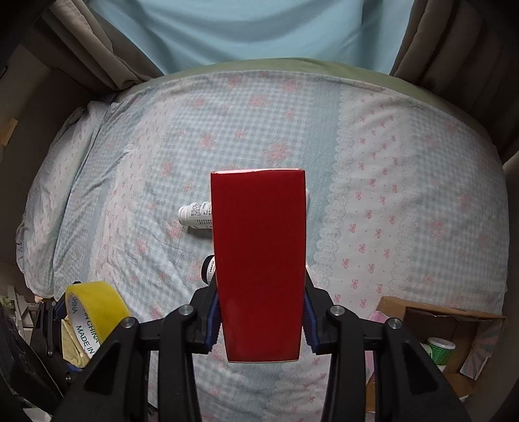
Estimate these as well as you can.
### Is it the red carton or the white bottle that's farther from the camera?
the white bottle

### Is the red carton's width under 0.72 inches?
nope

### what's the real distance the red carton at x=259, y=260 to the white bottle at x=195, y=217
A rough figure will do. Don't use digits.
eleven inches

